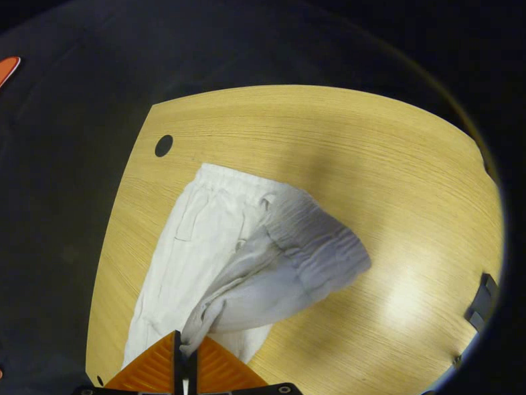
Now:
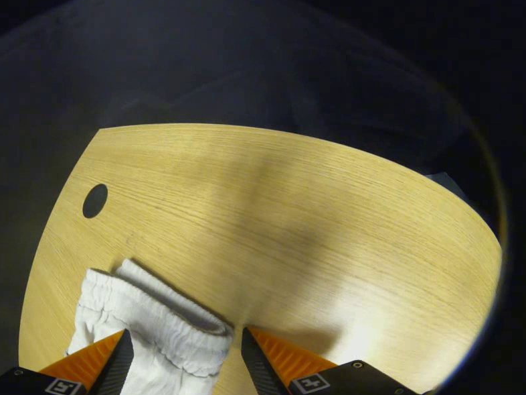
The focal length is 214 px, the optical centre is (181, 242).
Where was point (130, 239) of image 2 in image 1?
[195, 156]
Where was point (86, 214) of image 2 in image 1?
[159, 155]
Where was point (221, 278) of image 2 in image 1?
[262, 160]
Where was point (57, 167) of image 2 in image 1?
[125, 134]
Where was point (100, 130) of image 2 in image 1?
[153, 106]
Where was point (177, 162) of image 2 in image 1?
[219, 110]
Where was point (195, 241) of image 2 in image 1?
[241, 146]
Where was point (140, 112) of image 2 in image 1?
[181, 88]
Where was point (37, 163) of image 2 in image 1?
[108, 131]
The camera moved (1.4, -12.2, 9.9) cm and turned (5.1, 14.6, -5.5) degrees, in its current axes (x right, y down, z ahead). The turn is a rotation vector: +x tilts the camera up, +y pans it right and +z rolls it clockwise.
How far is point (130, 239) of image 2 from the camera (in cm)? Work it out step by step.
Same point in image 1: (195, 156)
Lens distortion: too large to triangulate
Depth ≈ 23.7 cm
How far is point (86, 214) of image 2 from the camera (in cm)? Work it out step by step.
Same point in image 1: (159, 155)
Lens distortion: too large to triangulate
Depth ≈ 29.9 cm
